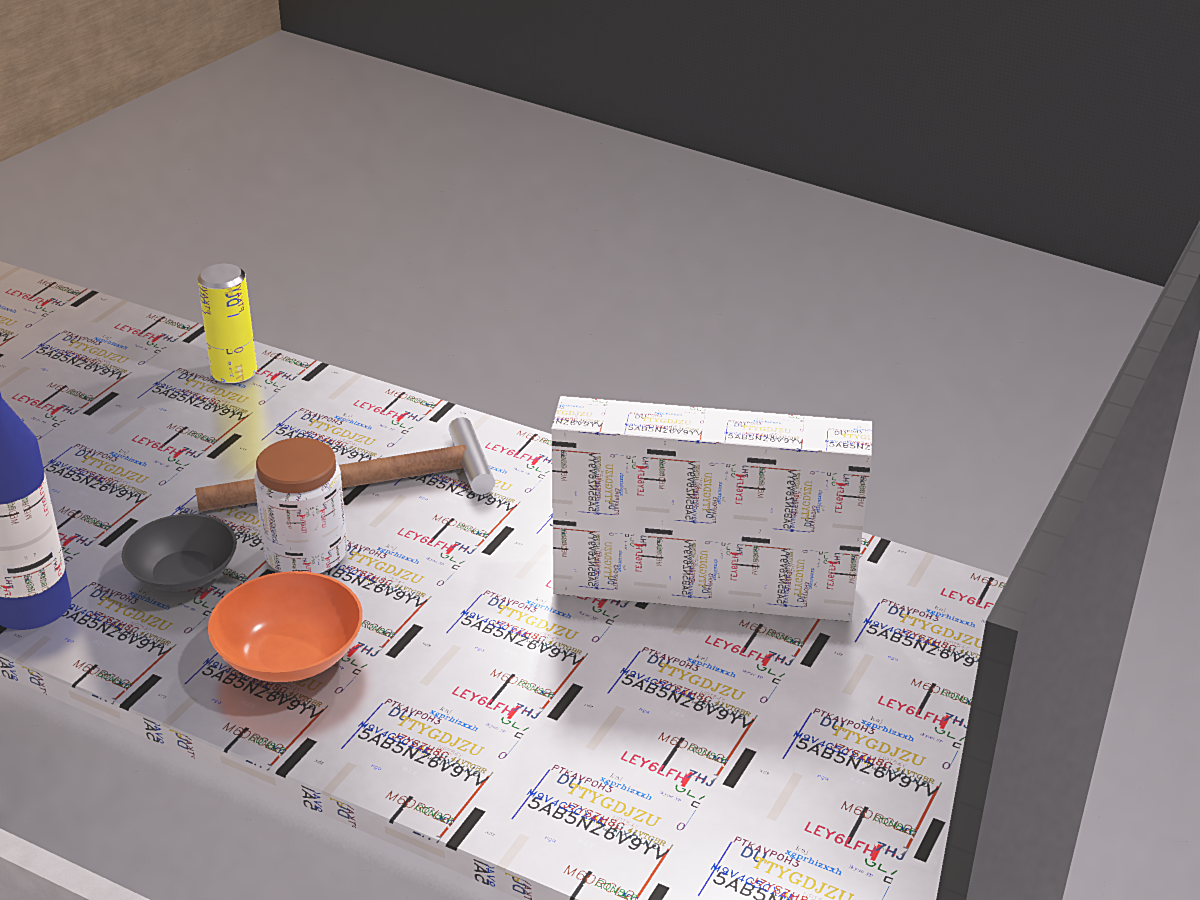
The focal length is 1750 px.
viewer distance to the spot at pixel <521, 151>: 4.66 metres
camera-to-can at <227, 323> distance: 1.98 metres
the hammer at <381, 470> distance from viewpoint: 1.86 metres
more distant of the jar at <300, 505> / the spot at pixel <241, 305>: The spot at pixel <241, 305>
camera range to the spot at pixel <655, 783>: 1.52 metres
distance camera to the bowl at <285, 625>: 1.68 metres
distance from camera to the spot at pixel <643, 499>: 1.65 metres
